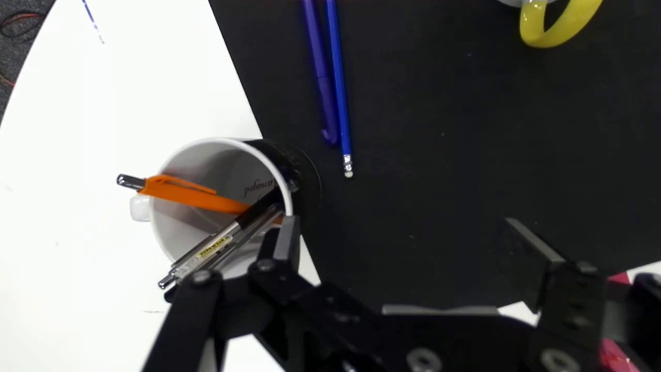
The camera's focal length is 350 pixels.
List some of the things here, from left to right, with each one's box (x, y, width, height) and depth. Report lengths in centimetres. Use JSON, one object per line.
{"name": "orange pen", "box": [117, 174, 132, 41], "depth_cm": 20.6}
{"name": "white mug", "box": [130, 137, 163, 140], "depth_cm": 29.7}
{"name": "silver black pen", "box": [158, 188, 124, 101], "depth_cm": 21.0}
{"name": "black mat", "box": [211, 0, 450, 307], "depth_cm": 27.3}
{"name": "purple pen", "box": [303, 0, 36, 145], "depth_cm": 27.8}
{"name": "blue pencil", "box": [326, 0, 27, 178], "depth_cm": 27.6}
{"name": "yellow handled mug", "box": [500, 0, 102, 48], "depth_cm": 18.9}

